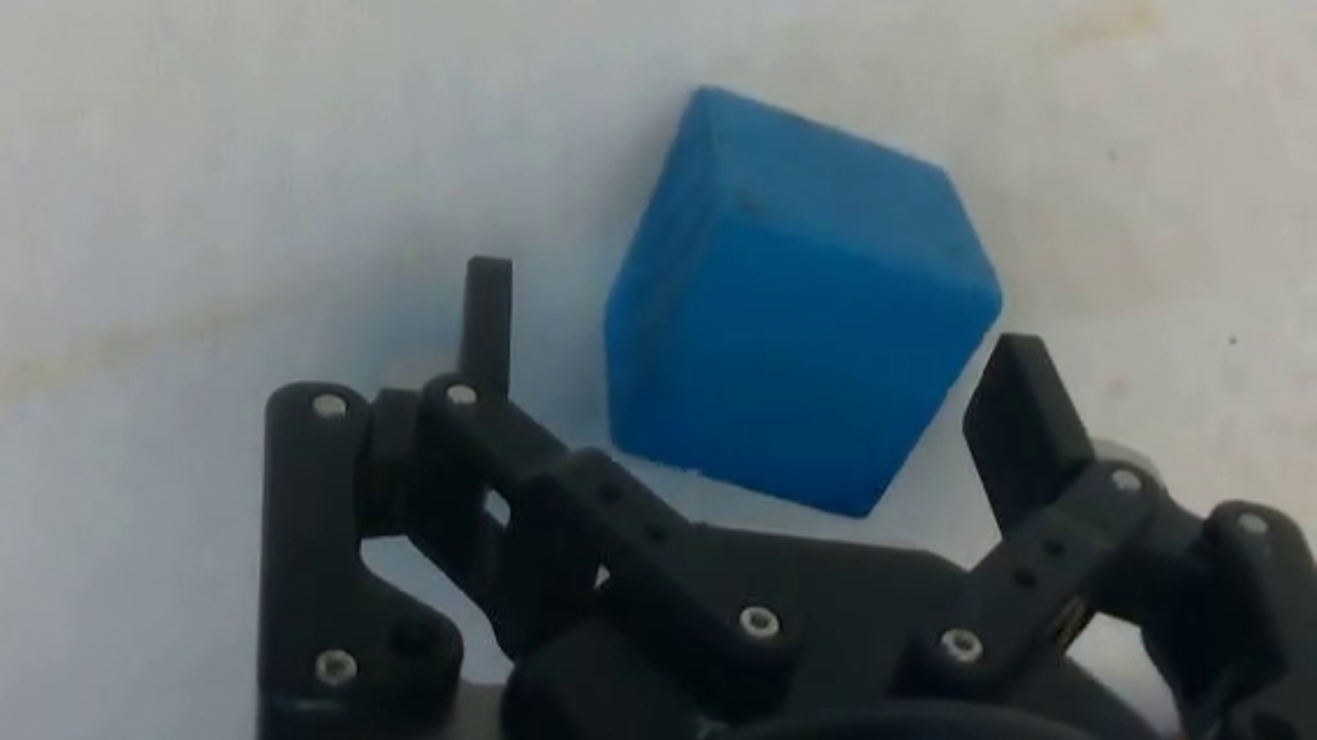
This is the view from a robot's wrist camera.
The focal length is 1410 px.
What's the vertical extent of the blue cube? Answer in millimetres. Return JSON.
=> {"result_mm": 52}
